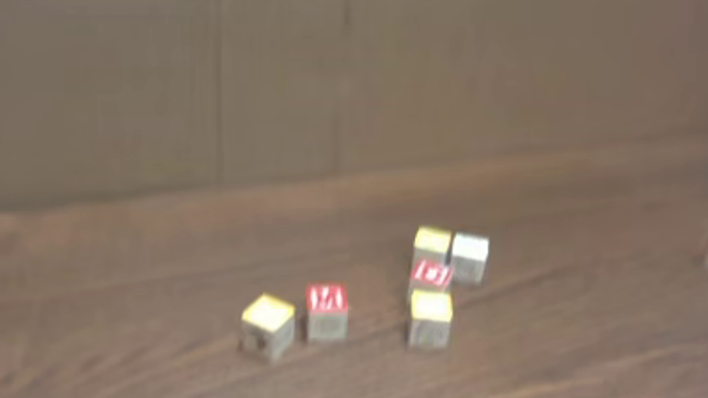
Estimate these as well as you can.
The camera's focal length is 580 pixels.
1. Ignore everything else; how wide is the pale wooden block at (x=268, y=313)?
About 1.5 inches
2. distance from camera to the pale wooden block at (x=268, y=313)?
About 17.1 inches
